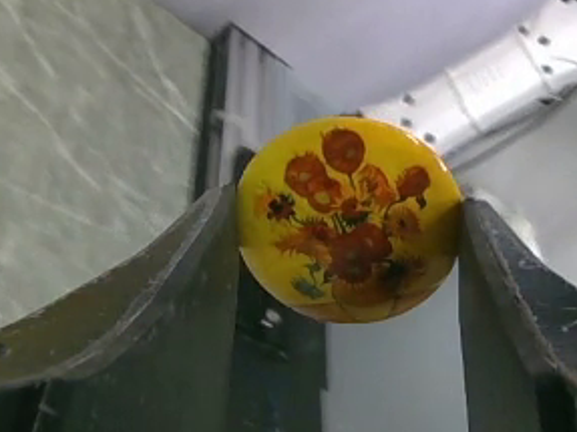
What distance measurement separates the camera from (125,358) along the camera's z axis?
8.5 centimetres

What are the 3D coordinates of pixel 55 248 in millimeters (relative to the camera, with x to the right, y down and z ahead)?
(-152, 19, 548)

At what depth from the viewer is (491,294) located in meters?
0.10

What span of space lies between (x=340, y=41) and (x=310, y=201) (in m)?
0.79

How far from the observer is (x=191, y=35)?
2.686ft

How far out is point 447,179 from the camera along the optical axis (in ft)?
0.47

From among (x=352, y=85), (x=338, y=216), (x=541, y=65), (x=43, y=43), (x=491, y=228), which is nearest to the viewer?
(x=491, y=228)

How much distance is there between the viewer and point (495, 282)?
10.2 cm

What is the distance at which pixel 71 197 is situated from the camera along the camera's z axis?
0.58 m

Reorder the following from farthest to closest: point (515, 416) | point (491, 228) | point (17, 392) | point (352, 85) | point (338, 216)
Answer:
point (352, 85) > point (338, 216) > point (491, 228) > point (515, 416) > point (17, 392)

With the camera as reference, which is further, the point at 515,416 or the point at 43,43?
the point at 43,43

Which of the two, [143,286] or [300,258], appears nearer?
[143,286]

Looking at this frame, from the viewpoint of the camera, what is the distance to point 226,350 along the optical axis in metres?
0.13

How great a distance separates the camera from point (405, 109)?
58.5 centimetres

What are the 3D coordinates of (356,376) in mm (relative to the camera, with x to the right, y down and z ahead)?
(63, 141, 717)

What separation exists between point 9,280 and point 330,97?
0.54 metres

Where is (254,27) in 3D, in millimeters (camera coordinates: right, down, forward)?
(-38, -215, 887)

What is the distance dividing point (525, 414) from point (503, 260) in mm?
31

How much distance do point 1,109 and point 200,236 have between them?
49.8 cm

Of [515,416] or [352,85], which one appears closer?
[515,416]

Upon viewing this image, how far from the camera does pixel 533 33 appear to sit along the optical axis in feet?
1.80

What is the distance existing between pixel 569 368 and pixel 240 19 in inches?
33.17
